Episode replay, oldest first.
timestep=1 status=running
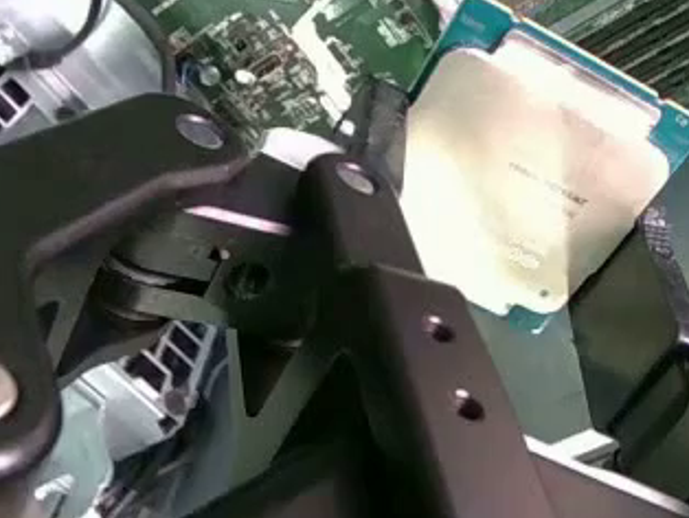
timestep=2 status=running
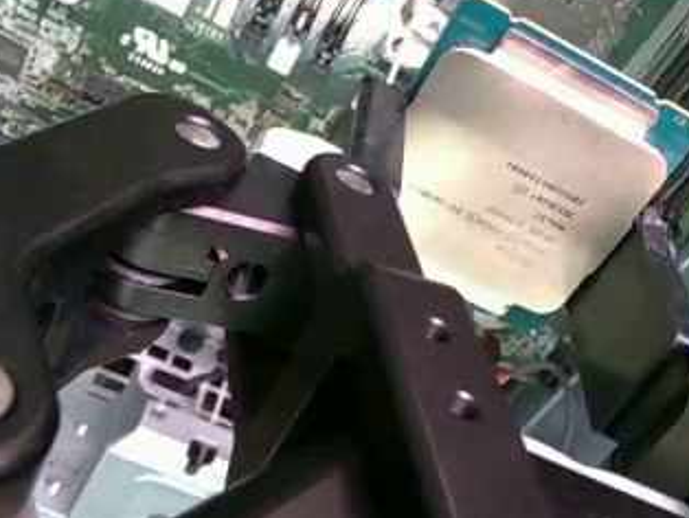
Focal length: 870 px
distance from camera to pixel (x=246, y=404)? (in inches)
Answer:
4.2
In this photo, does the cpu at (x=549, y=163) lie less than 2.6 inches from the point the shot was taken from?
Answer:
no
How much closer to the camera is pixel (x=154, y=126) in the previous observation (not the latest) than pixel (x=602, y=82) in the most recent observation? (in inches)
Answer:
1.4
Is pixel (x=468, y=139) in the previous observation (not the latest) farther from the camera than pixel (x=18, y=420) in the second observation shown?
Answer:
yes
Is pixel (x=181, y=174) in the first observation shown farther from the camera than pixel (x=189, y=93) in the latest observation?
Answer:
no
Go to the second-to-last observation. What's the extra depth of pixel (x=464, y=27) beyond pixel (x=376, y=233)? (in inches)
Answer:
1.4
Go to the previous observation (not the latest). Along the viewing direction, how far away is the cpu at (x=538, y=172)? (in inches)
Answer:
5.5
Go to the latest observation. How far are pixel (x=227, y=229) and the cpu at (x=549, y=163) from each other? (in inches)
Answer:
2.4
